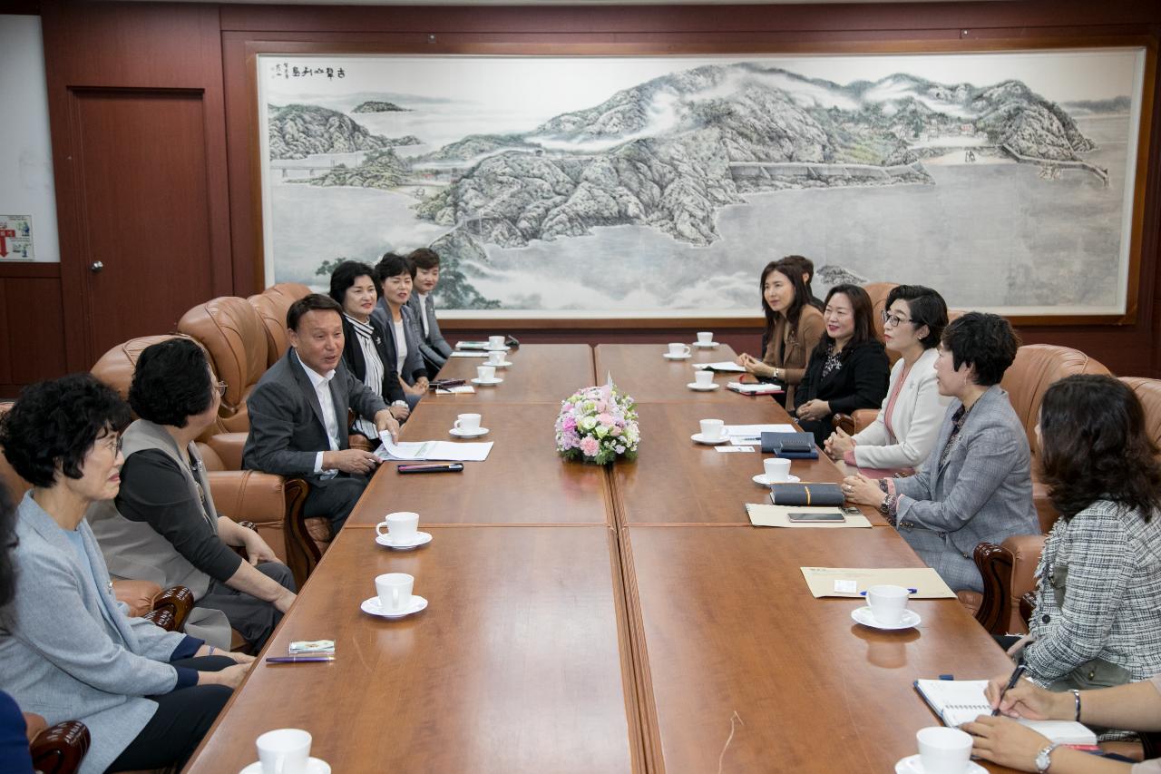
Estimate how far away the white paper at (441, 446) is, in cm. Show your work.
Opposite edges: (380, 446), (488, 455)
Actual size ≈ 35.5 cm
Apparent size = √((488 - 380)² + (455 - 446)²) = 108 px
Focal length ≈ 1040 px
Distance from the camera = focal length × actual size / apparent size = 1040 × 35.5 / 108 = 341.9 cm
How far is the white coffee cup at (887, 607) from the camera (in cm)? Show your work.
Opposite edges: (866, 600), (908, 600)
Actual size ≈ 8.0 cm
Apparent size = 908 - 866 = 42 px
Distance from the camera = focal length × actual size / apparent size = 1040 × 8.0 / 42 = 198.1 cm
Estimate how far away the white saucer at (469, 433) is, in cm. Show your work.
Opposite edges: (448, 433), (488, 433)
Actual size ≈ 13.9 cm
Apparent size = 488 - 448 = 40 px
Distance from the camera = focal length × actual size / apparent size = 1040 × 13.9 / 40 = 361.4 cm
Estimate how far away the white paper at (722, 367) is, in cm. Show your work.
Opposite edges: (693, 366), (743, 367)
Actual size ≈ 25.0 cm
Apparent size = √((743 - 693)² + (367 - 366)²) = 50 px
Distance from the camera = focal length × actual size / apparent size = 1040 × 25.0 / 50 = 520.0 cm
